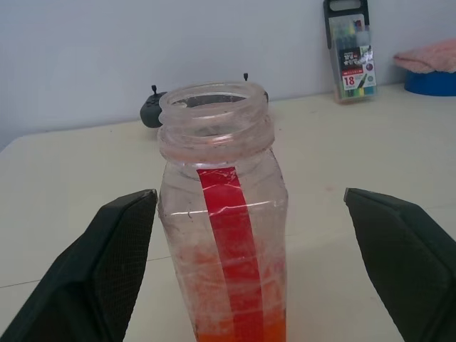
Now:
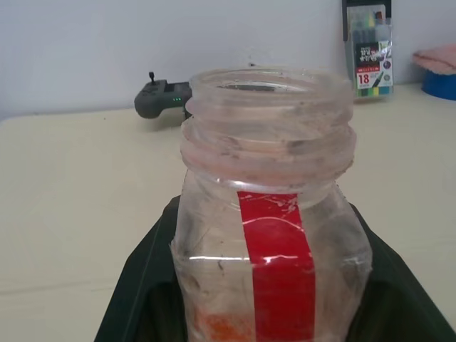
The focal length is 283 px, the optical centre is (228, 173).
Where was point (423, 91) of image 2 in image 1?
[406, 89]
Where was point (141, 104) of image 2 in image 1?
[146, 114]
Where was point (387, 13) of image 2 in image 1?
[365, 21]
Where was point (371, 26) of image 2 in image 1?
[352, 33]
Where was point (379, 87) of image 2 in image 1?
[364, 88]
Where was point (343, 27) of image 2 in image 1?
[327, 35]
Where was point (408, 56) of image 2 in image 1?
[389, 58]
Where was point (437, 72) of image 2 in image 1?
[416, 71]
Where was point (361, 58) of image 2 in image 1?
[345, 62]
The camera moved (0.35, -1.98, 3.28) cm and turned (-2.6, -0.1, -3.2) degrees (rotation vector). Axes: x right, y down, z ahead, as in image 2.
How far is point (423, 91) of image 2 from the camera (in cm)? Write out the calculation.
Match in image 1: (406, 89)
Lens distortion: small
Corrected for the turn = (406, 89) rotated by (2.6, 0.1, 3.2) degrees = (414, 85)
Disparity in x = 414 - 423 = -9 px, too small to triangulate
Depth: about 53.6 cm
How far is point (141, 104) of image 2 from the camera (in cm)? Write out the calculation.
Match in image 1: (146, 114)
Lens distortion: small
Corrected for the turn = (146, 114) rotated by (2.6, 0.1, 3.2) degrees = (149, 96)
Disparity in x = 149 - 141 = 8 px, too small to triangulate
Depth: about 40.2 cm
